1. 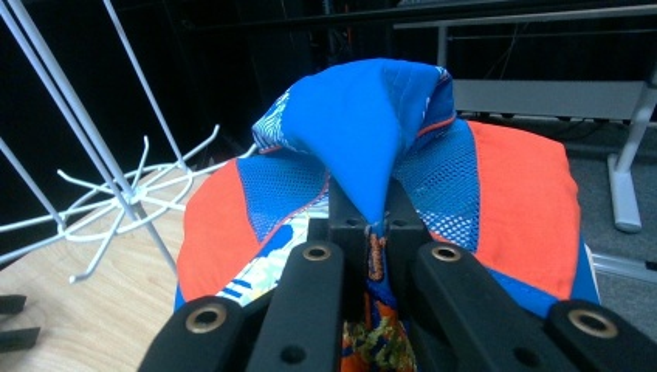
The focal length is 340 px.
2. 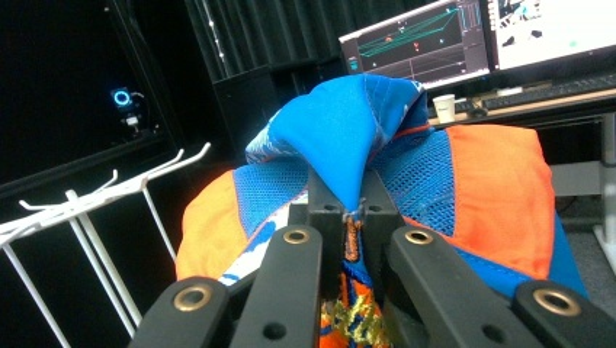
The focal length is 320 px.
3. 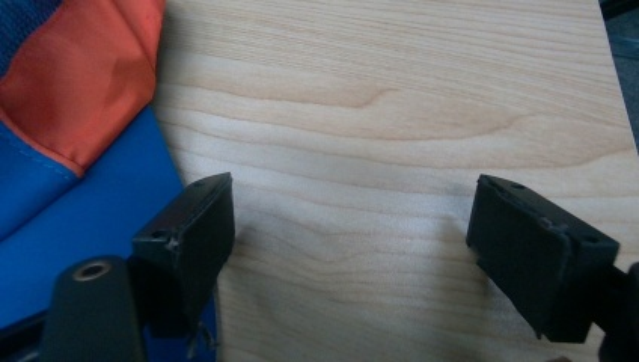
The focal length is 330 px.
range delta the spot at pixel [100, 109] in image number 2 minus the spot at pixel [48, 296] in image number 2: 0.3 m
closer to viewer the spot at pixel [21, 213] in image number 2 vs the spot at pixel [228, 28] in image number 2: the spot at pixel [21, 213] in image number 2
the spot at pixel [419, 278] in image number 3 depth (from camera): 0.1 m
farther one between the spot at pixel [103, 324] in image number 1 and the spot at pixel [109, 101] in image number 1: the spot at pixel [109, 101] in image number 1
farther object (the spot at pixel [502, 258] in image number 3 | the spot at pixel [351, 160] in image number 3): the spot at pixel [351, 160] in image number 3
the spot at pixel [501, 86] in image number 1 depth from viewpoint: 1.4 m
